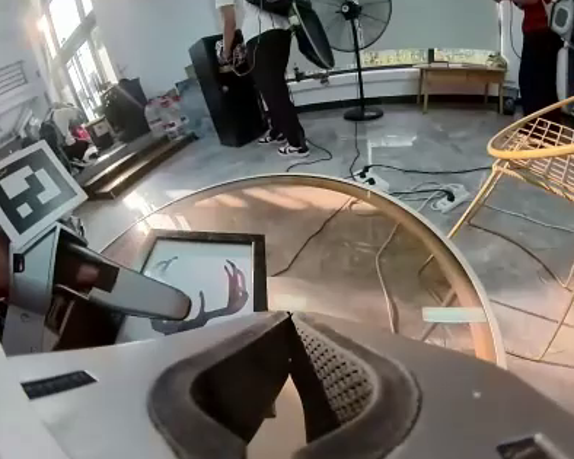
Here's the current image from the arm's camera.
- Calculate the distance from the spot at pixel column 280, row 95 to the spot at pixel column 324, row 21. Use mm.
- The spot at pixel column 280, row 95 and the spot at pixel column 324, row 21 sit about 1174 mm from each other.
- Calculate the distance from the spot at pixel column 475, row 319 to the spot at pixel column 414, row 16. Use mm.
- The spot at pixel column 475, row 319 and the spot at pixel column 414, row 16 sit about 3128 mm from each other.
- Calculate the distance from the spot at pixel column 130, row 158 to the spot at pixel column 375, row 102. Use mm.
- The spot at pixel column 130, row 158 and the spot at pixel column 375, row 102 sit about 3081 mm from each other.
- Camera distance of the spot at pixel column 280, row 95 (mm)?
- The estimated depth of the spot at pixel column 280, row 95 from the camera is 1251 mm.
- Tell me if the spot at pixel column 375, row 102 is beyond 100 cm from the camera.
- yes
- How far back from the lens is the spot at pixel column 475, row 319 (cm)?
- From where the picture was taken, the spot at pixel column 475, row 319 is about 17.0 cm away.
